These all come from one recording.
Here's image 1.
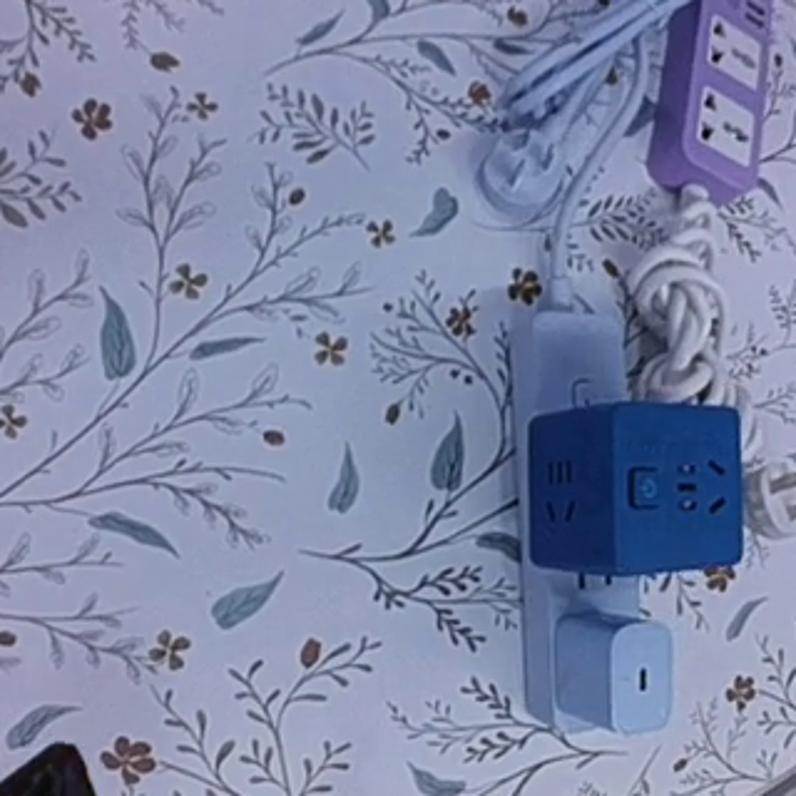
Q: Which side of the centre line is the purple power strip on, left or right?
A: Right.
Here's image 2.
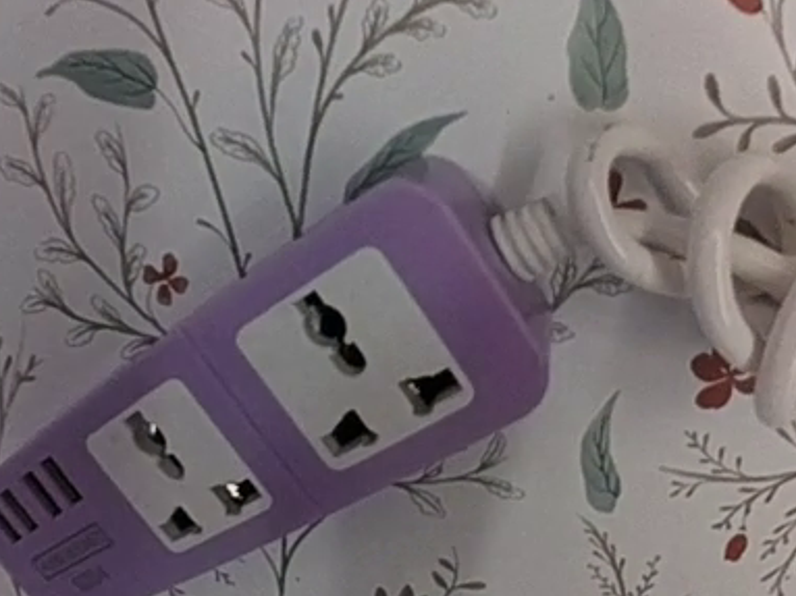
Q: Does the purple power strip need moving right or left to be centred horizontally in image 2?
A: Right.
